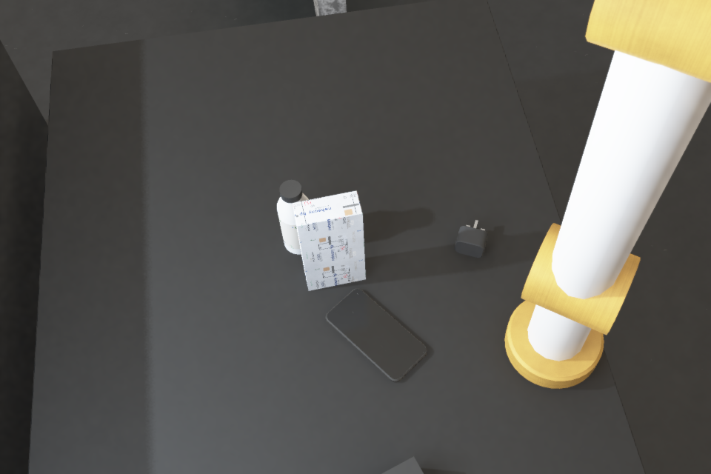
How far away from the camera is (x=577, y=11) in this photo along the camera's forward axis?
8.306 ft

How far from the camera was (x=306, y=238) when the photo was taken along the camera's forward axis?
105.8 centimetres

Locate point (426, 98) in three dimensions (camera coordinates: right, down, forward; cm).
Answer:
(11.9, -22.9, 135.8)

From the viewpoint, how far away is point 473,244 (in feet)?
3.84

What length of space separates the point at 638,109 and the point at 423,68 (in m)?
0.85

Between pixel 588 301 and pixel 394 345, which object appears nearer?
pixel 588 301

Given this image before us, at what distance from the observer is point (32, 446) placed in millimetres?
1073

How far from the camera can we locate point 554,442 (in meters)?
1.05

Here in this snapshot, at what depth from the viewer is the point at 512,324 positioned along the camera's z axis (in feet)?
3.62

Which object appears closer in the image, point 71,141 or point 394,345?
point 394,345

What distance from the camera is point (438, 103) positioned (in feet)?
4.44

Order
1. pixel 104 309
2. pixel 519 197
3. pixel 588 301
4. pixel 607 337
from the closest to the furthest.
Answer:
pixel 588 301 → pixel 104 309 → pixel 519 197 → pixel 607 337

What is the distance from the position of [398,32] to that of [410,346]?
60.1cm

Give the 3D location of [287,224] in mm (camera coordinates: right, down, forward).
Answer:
(-95, -18, 1142)

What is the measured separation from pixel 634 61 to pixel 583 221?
0.24 m

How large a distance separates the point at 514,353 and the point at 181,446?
17.82 inches

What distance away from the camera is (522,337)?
3.585 ft
